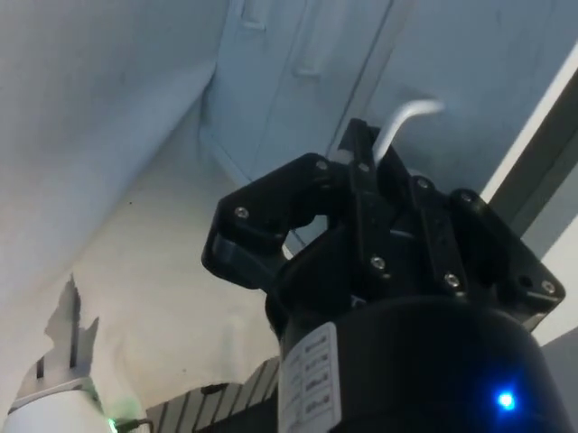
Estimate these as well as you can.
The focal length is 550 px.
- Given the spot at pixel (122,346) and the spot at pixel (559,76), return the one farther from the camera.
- The spot at pixel (122,346)
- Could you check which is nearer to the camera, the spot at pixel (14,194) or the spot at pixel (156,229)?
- The spot at pixel (14,194)
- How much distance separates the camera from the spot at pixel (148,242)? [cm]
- 62.8 centimetres
